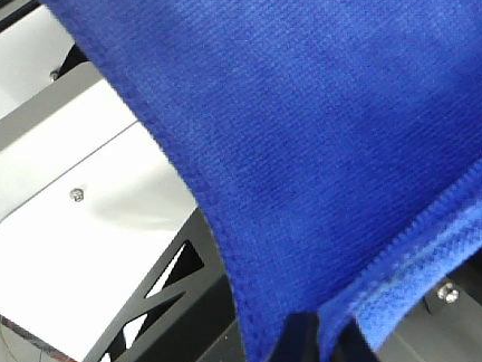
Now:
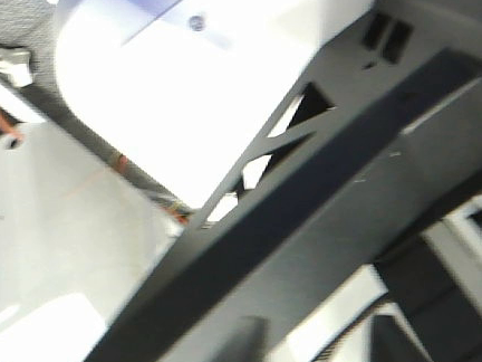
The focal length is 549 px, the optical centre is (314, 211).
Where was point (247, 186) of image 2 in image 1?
[126, 343]
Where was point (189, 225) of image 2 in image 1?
out of view
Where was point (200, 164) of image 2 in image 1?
[89, 314]
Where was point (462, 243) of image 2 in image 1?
out of view
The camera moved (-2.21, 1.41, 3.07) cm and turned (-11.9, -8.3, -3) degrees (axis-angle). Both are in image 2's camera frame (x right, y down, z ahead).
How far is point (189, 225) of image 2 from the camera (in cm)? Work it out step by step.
Match in image 1: out of view, so can't triangulate
Depth by eye: about 26.6 cm
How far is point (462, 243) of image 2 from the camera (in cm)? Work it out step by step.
Match in image 1: out of view, so can't triangulate
Depth by eye: about 27.8 cm
